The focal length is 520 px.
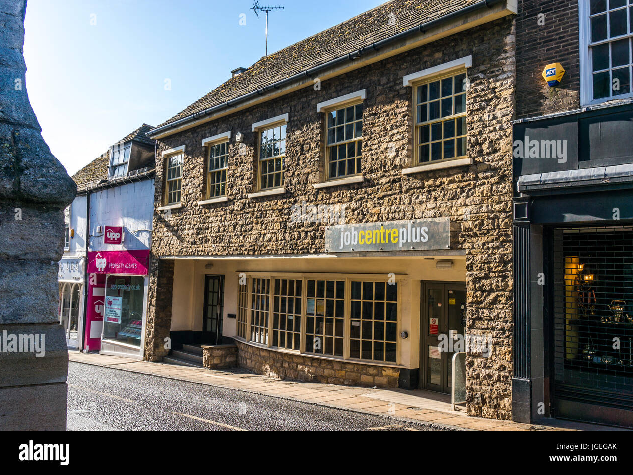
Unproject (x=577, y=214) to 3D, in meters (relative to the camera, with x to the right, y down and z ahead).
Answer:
(3.99, -0.36, 7.97)

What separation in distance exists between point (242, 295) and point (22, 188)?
13.0m

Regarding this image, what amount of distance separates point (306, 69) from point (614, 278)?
796cm

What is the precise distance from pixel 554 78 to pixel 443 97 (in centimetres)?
214

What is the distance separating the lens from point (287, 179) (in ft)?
42.7

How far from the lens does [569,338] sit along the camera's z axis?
27.8ft

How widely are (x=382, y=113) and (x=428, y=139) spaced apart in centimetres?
125

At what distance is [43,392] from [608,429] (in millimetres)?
7661

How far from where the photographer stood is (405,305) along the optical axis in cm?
1162

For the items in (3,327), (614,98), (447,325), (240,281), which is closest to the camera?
(3,327)

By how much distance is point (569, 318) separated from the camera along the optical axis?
27.8 feet

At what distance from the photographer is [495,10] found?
8.81m

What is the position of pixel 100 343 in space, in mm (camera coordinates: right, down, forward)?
(-8529, 4166, 20614)

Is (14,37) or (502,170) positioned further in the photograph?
(502,170)

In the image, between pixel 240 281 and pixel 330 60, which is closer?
pixel 330 60

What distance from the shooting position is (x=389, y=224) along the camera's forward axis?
10.4 metres

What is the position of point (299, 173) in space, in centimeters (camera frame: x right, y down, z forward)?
(-41, -156, 1269)

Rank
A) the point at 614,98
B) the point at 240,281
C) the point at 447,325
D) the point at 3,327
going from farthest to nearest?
the point at 240,281, the point at 447,325, the point at 614,98, the point at 3,327

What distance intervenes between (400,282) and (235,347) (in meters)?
6.56

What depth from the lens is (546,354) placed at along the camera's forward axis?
8.40 m

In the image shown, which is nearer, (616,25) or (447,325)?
(616,25)

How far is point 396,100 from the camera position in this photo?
35.1ft

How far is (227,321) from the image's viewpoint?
676 inches
